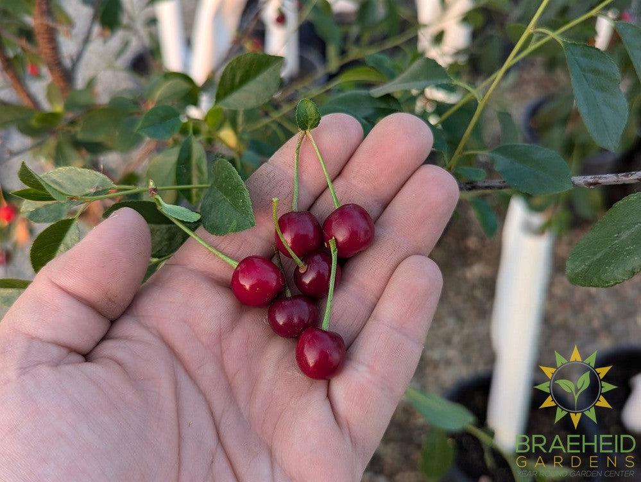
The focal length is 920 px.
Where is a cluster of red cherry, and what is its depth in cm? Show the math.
Location: (307, 275)
Endpoints: (301, 369), (310, 132)
Size in pixels = sqrt((310 - 301)^2 + (369 - 132)^2) = 237 px
Real size: about 7.4 cm
Depth = focal length * real size / size in pixels = 920 * 7.4 / 237 = 28.7 cm
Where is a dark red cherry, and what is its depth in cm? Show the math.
Location: (349, 229)
Endpoints: (343, 204), (354, 254)
Size in pixels = sqrt((354 - 343)^2 + (254 - 204)^2) = 51 px
Real size: about 1.6 cm
Depth = focal length * real size / size in pixels = 920 * 1.6 / 51 = 28.9 cm
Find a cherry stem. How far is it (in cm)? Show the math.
Location: (331, 285)
Endpoints: (325, 330), (335, 239)
Size in pixels = sqrt((335 - 325)^2 + (330 - 239)^2) = 92 px
Real size: about 2.8 cm
Depth = focal length * real size / size in pixels = 920 * 2.8 / 92 = 28.0 cm
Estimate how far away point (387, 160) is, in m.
0.31
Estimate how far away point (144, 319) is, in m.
0.29
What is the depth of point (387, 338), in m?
0.29
